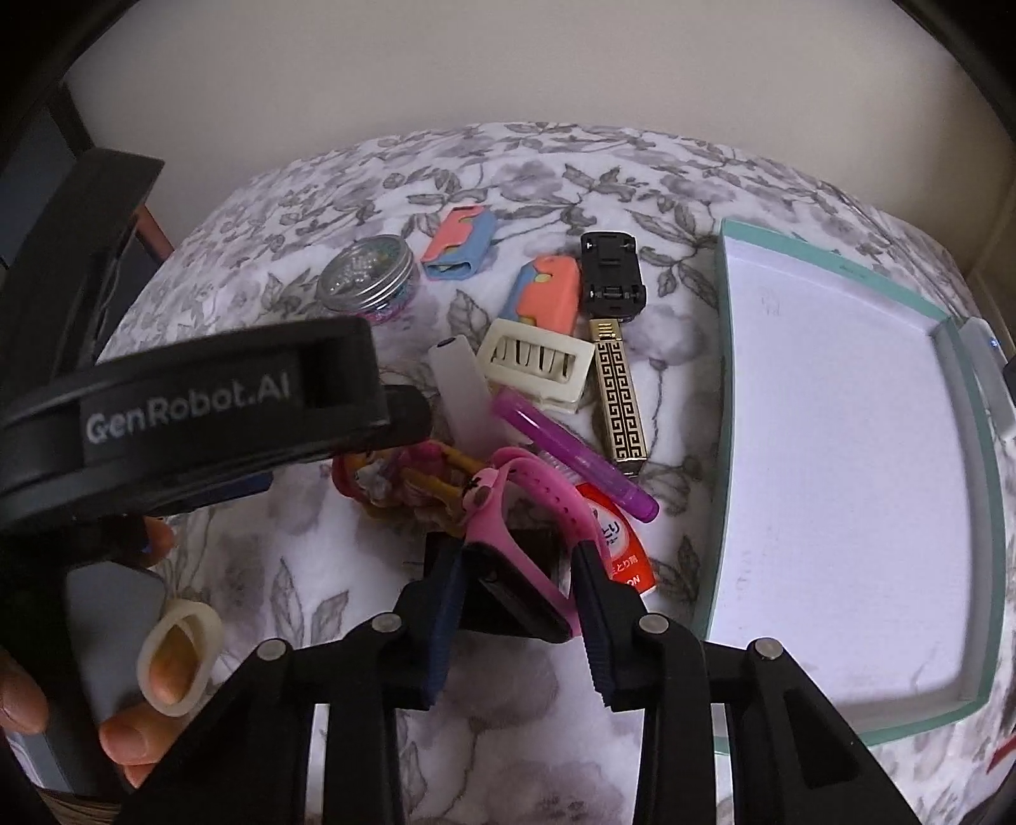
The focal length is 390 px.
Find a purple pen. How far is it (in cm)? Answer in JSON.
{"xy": [509, 405], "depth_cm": 14.7}
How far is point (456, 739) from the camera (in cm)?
13.4
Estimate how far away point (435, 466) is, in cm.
14.5
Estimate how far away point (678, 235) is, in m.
0.24
